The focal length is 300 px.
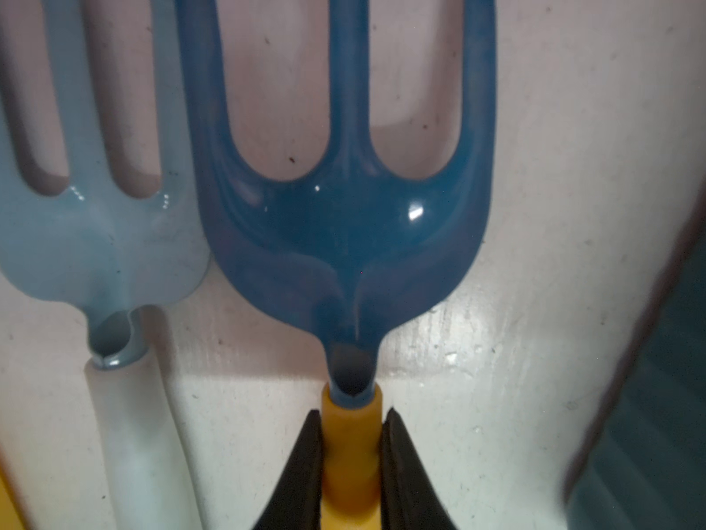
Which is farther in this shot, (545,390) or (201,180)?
(545,390)

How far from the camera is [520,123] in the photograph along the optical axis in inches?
3.24

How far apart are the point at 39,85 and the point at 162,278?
5.5cm

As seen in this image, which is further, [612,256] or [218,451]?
[218,451]

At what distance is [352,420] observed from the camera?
0.08 metres

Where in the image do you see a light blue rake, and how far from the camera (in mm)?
[99, 237], 84 mm

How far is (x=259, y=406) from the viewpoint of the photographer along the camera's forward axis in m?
0.11

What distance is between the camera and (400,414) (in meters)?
0.12

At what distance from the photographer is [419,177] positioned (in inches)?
3.37

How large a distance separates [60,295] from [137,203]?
39mm

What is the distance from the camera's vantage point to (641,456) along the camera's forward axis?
9.9 centimetres

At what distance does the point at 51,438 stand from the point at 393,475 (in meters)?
0.13

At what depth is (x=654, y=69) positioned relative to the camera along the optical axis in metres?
0.08

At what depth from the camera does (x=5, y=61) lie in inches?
2.88

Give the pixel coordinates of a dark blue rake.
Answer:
[347,229]

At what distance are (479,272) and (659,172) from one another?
2.27 inches

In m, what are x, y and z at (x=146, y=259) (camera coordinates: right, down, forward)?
(-0.061, -0.002, 0.086)

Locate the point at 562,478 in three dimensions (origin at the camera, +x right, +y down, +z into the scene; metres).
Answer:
(0.091, 0.087, 0.131)

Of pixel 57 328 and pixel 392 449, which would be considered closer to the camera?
pixel 392 449
